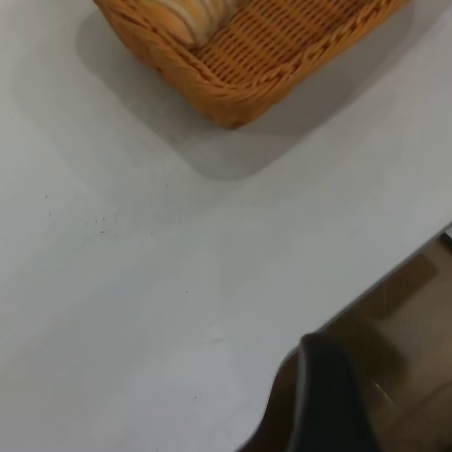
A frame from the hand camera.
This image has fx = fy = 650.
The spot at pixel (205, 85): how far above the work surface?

0.10 metres

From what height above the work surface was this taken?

0.42 metres

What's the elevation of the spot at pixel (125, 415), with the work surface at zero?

0.00 metres

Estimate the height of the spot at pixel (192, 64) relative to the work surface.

0.09 metres

